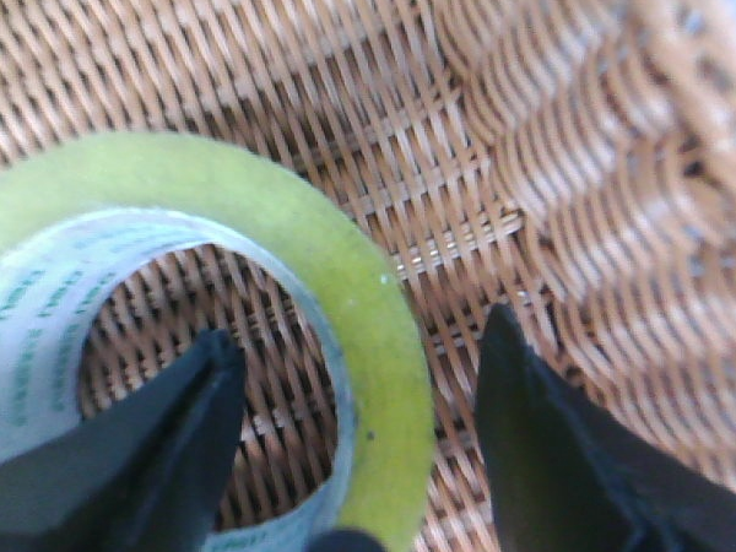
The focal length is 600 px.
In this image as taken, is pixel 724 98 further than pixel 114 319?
No

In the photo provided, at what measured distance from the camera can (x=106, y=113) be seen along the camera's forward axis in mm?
178

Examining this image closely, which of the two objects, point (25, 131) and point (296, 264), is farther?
point (25, 131)

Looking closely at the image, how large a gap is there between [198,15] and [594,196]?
0.123 meters

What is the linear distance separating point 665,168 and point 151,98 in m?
0.138

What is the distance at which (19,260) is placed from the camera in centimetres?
12.4

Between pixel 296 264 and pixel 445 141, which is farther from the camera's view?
pixel 445 141

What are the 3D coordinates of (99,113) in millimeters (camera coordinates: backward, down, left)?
(-177, -48, 79)

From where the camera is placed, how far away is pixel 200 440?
0.094 m

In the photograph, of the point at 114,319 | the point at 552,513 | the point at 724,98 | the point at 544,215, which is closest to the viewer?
the point at 552,513

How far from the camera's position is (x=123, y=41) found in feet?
0.575

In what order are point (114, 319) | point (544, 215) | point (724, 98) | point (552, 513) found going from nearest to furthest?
point (552, 513) → point (724, 98) → point (544, 215) → point (114, 319)

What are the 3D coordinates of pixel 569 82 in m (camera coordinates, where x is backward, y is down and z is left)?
(-0.128, -0.042, -0.044)

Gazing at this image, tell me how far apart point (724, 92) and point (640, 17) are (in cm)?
2.0

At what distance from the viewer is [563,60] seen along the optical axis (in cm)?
12.7

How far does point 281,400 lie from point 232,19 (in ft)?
0.361

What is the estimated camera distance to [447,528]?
16.6 centimetres

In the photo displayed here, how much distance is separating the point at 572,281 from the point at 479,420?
0.161 ft

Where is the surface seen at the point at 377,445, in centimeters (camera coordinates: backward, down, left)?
(-11.5, 3.2, -0.2)

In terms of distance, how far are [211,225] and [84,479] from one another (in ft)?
0.191

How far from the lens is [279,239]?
116mm

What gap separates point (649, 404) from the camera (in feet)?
0.470

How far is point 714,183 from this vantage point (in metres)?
0.110
